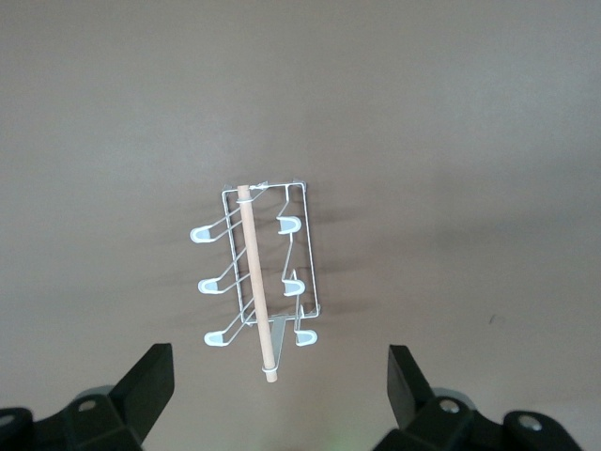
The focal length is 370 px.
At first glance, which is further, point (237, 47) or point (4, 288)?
point (4, 288)

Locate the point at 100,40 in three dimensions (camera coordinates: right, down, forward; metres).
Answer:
(-0.311, -0.290, 0.554)

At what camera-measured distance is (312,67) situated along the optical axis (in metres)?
0.553

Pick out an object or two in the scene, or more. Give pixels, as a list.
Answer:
- cup holder (268, 272)

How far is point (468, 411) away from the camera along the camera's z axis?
0.343 feet

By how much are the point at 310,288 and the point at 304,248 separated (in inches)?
2.80

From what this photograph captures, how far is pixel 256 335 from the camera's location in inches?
25.19

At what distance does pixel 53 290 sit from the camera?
633 mm

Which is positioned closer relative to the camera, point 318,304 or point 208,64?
point 208,64

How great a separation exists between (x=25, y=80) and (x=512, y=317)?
0.885 meters

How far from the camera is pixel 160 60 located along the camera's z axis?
55.8 centimetres

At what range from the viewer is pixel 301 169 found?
1.912 ft

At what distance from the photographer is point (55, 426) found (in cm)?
10.2

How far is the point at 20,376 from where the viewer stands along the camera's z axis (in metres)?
0.665

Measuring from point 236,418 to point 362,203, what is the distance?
45.8cm

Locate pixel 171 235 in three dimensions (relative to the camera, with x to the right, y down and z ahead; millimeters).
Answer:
(-221, 10, 609)

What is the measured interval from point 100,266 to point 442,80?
2.091 ft
